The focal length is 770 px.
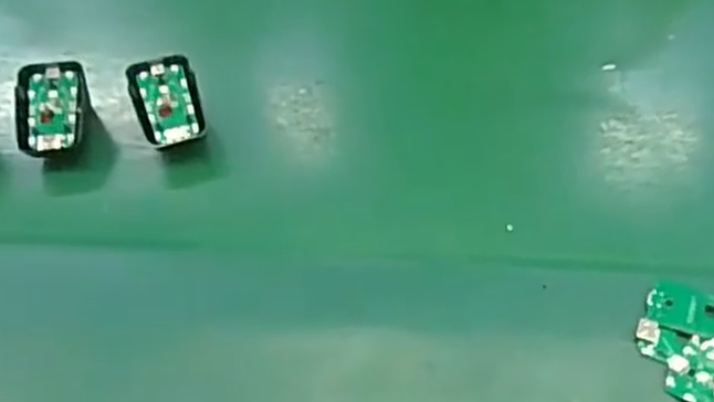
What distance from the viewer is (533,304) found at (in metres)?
0.46

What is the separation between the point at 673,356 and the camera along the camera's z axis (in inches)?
16.52

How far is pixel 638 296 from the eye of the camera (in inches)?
17.72

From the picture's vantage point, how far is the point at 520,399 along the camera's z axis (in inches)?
16.45

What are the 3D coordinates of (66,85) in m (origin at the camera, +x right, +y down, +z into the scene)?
(-0.199, -0.080, 0.588)

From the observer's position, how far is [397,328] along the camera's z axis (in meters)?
0.46

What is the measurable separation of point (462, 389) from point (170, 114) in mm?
289

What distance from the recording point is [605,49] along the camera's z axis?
754mm

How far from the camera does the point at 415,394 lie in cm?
42.5

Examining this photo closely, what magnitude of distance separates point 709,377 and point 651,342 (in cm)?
3.8

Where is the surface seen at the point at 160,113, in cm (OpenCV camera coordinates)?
(-13.3, -6.0, 57.1)

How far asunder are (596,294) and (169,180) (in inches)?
12.47

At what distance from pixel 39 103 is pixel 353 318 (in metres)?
0.28

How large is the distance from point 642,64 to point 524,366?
0.45 m

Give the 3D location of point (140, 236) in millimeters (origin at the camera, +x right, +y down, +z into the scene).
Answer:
(-142, 25, 551)

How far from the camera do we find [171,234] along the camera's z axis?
0.55 metres

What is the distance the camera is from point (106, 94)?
25.01 inches
